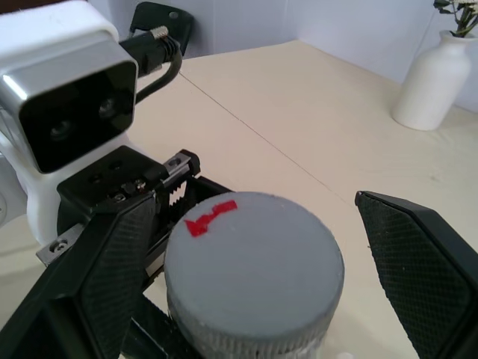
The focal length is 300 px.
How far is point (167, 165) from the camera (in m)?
0.14
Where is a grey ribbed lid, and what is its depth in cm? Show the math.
Position in the image: (255, 283)
Edge pixels: (165, 274), (343, 274)
Apparent span = 343 - 165 = 178 px
Actual span ~ 4.4 cm
Depth = focal length * actual span / apparent span = 300 * 4.4 / 178 = 7.4 cm
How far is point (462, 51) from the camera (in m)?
0.43
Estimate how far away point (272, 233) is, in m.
0.08
